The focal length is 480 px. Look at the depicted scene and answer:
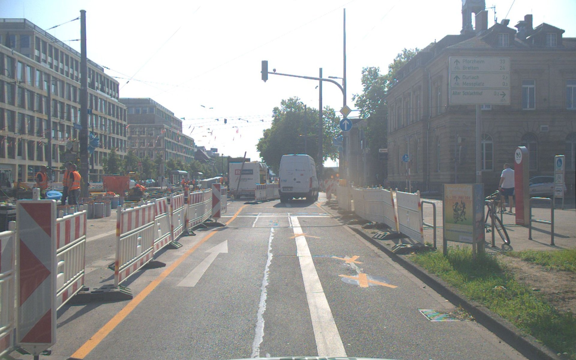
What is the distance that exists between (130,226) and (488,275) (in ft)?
15.8

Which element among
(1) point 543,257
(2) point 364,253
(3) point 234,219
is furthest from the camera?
(3) point 234,219

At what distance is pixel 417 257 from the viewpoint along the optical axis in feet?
26.9

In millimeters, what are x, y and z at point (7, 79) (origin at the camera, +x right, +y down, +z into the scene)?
(-40778, -13359, 69390)

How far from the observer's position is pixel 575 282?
6417 mm

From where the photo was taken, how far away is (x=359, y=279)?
7.20m

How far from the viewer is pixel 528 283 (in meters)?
6.03

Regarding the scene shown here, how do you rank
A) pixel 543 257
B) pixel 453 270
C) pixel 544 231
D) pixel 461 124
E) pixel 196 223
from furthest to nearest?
pixel 461 124, pixel 196 223, pixel 544 231, pixel 543 257, pixel 453 270

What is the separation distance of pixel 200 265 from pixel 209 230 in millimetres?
5378

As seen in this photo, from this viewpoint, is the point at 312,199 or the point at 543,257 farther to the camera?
the point at 312,199

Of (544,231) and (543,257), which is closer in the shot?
(543,257)

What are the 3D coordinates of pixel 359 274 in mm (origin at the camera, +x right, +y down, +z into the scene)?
(1063, 1463, 7676)

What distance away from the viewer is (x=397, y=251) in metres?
9.17

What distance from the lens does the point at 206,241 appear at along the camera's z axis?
36.8 ft

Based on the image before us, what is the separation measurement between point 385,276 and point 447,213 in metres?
1.61

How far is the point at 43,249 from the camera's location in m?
3.58

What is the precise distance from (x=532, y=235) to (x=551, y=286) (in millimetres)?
4709

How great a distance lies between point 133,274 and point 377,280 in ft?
11.9

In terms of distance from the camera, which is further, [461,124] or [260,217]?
[461,124]

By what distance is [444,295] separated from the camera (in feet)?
20.7

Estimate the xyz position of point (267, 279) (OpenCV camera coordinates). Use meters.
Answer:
(-0.37, 1.43, 7.09)

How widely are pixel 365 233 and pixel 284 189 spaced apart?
14.9 meters

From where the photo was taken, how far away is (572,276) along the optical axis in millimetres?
6684
